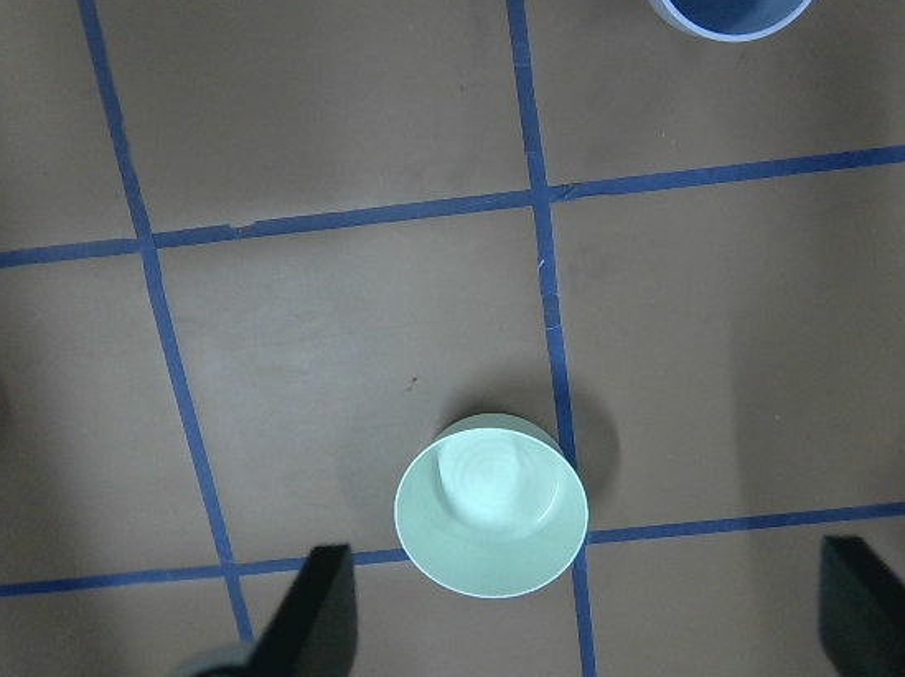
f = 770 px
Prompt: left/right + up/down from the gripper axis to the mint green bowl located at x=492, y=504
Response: 36 mm left, 130 mm down

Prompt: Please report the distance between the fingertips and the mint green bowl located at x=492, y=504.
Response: 367 mm

